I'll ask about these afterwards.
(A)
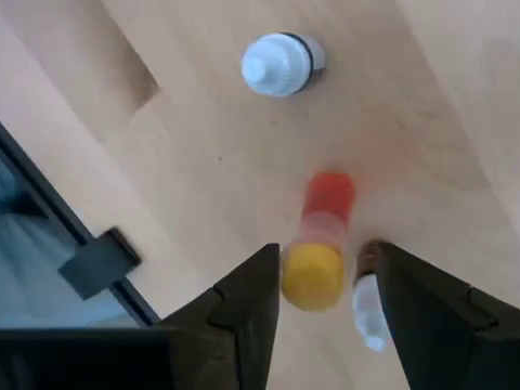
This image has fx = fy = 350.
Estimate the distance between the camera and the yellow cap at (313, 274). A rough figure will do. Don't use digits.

Ten centimetres

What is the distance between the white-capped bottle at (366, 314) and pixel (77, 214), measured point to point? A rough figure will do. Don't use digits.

Sixteen centimetres

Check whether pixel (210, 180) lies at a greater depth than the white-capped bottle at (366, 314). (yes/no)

Yes

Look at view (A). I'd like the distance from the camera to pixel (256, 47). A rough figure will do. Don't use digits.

Ten centimetres

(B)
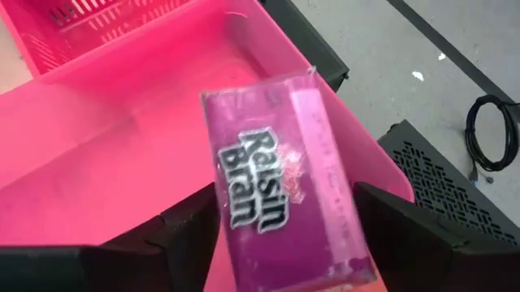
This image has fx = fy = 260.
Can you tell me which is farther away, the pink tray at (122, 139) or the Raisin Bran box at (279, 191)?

The pink tray

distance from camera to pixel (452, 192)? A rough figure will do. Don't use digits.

Forty-nine centimetres

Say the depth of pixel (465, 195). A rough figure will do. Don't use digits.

Forty-nine centimetres

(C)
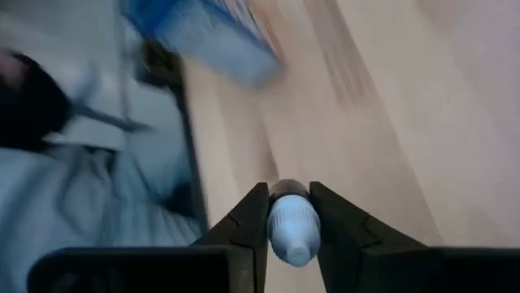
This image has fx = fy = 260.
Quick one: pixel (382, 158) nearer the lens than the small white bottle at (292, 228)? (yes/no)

No

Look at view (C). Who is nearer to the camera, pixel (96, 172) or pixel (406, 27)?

Pixel (406, 27)

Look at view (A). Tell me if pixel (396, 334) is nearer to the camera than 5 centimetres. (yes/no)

No

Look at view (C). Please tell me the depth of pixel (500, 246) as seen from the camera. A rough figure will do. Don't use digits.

Thirteen centimetres

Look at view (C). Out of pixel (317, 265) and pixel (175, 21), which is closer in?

Pixel (175, 21)

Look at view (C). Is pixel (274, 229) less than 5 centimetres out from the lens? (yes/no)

No

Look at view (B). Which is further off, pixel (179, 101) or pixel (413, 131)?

Pixel (413, 131)

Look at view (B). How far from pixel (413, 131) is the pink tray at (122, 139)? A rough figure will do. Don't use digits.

Fifty-two centimetres

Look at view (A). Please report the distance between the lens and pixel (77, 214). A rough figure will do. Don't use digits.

Twenty centimetres

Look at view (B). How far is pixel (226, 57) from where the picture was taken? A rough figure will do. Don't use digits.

Twenty-three centimetres

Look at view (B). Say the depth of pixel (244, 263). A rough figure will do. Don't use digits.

Seven centimetres

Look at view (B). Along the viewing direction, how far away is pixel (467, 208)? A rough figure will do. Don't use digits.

Forty-eight centimetres

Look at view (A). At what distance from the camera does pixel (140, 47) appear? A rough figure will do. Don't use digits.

Fifteen centimetres

